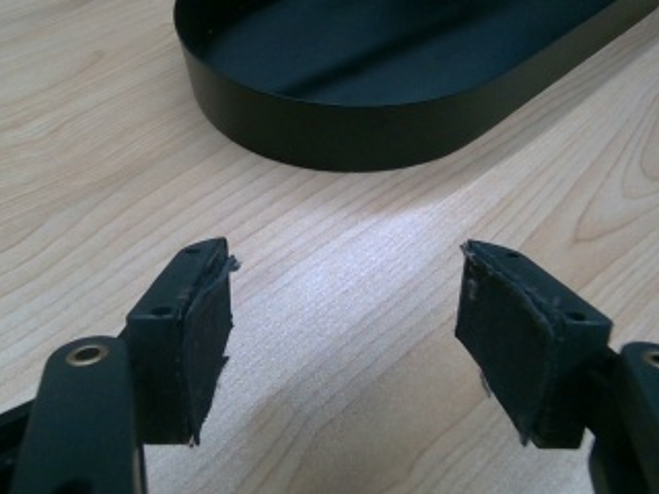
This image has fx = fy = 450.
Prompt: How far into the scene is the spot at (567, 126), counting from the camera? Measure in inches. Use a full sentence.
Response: Along the camera's viewing axis, the spot at (567, 126) is 7.4 inches out.

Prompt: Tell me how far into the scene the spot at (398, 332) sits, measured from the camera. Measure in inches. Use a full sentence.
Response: The photo places the spot at (398, 332) at a depth of 5.3 inches.

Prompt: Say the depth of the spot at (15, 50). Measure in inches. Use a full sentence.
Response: The spot at (15, 50) has a depth from the camera of 8.8 inches.

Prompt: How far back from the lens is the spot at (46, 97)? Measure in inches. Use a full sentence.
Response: The camera sees the spot at (46, 97) at a depth of 7.8 inches.

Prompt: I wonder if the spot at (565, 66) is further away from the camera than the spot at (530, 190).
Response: yes

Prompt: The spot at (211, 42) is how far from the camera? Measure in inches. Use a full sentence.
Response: As far as I can tell, the spot at (211, 42) is 8.5 inches from the camera.

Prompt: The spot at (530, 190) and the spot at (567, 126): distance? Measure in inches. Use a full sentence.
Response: From the spot at (530, 190) to the spot at (567, 126) it is 1.7 inches.

